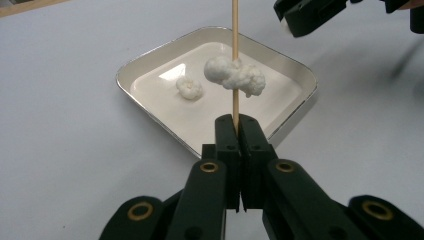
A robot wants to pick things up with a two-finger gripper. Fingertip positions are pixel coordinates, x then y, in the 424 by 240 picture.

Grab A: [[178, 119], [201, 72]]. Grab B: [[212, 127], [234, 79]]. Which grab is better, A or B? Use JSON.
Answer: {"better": "A", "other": "misses"}

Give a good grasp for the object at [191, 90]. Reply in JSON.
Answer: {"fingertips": [[173, 105], [202, 82]]}

